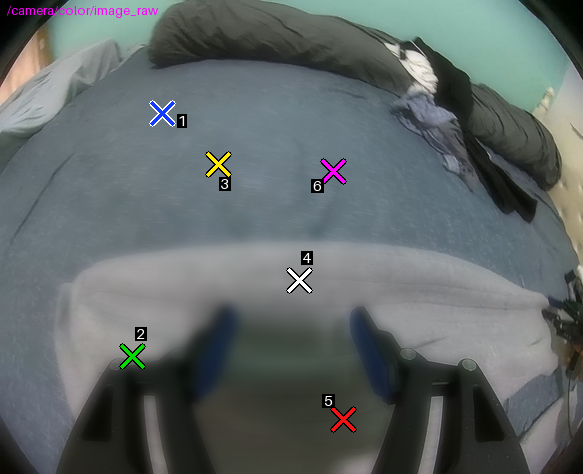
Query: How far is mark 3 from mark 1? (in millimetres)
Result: 185 mm.
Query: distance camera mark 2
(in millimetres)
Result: 106 mm.
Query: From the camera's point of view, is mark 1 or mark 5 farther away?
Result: Mark 1.
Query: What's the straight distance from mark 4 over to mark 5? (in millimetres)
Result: 109 mm.
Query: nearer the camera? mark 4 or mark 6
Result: Mark 4.
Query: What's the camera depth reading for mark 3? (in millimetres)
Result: 219 mm.
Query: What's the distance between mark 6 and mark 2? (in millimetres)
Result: 257 mm.
